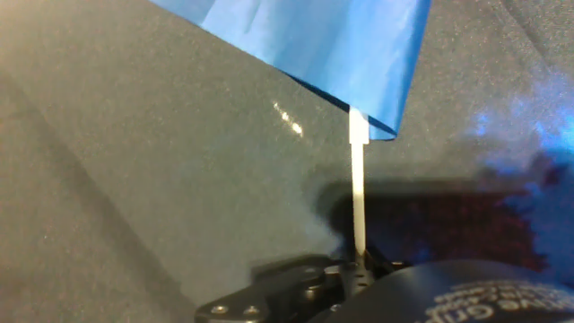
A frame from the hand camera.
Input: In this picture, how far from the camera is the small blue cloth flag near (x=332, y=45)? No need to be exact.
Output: 20 cm from the camera.
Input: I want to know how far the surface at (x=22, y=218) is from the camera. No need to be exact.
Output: Approximately 22 cm.
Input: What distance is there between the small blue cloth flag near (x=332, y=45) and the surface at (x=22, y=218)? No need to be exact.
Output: Best guess: 19 cm.
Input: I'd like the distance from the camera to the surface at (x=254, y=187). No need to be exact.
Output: The depth is 21 cm.
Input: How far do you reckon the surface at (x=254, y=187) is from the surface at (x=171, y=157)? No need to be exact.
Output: About 5 cm, straight-line.
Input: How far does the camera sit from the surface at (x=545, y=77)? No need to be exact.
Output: Depth: 21 cm.
